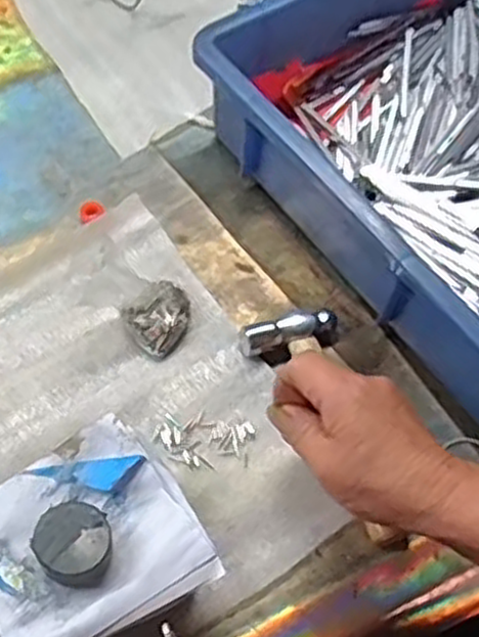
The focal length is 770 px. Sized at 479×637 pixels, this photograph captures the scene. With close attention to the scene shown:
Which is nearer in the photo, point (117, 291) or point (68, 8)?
point (117, 291)

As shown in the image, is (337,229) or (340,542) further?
(337,229)

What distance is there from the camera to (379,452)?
0.371 meters

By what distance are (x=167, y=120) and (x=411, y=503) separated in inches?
13.93

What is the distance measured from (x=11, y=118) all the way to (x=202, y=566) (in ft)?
1.232

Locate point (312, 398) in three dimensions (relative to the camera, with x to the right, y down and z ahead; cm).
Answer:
(3.6, 4.2, 39.7)

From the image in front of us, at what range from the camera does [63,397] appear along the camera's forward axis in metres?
0.462

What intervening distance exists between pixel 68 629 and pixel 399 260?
26.9 cm

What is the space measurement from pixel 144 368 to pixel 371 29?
0.316 metres

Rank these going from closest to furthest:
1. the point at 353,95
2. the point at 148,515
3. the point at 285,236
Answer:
the point at 148,515 → the point at 285,236 → the point at 353,95

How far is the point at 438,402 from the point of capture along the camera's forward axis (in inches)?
19.33

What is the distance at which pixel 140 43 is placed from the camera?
2.068 ft

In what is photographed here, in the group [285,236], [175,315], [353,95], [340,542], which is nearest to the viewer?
[340,542]

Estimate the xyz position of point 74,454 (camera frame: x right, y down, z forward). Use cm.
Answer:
(-8.8, 7.2, 40.0)

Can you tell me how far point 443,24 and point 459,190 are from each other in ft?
0.549

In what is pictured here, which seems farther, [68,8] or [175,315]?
[68,8]

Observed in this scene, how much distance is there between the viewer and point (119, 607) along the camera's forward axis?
365 millimetres

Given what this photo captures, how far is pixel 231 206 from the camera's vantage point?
1.868 feet

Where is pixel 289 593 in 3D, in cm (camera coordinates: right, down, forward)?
(2.8, 15.3, 41.8)

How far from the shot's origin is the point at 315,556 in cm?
43.1

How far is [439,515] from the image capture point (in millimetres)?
363

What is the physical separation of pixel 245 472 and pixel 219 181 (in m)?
0.227

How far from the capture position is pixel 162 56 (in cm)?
62.5
